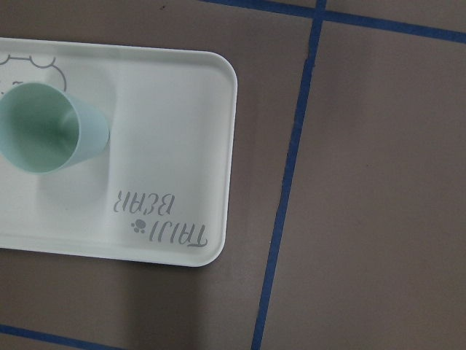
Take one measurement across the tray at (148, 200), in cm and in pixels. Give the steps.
True size: about 22.5 cm
Edge pixels: (105, 257), (119, 46)
Size in the image = sqrt((119 - 105)^2 + (257 - 46)^2) = 211 px
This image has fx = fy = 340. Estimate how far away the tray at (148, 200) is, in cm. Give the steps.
Depth = focal length * true size / size in the image = 340 * 22.5 / 211 = 36.3 cm
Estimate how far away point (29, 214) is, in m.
0.37
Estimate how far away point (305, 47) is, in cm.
34.4
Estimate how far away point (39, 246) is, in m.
0.37
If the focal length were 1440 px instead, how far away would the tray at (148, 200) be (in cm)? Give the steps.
Depth = focal length * true size / size in the image = 1440 * 22.5 / 211 = 153.6 cm
